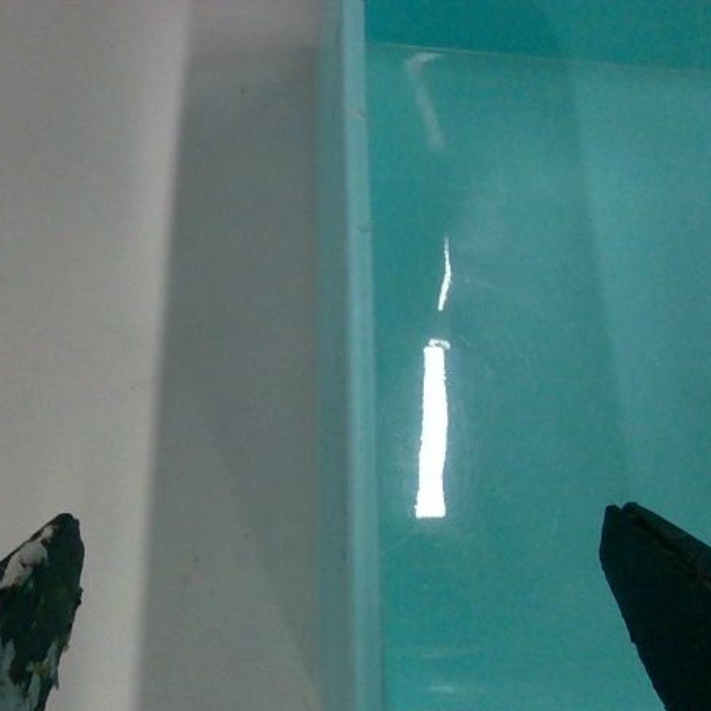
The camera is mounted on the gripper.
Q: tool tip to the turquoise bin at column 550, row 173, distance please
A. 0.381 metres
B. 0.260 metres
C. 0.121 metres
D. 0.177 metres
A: D. 0.177 metres
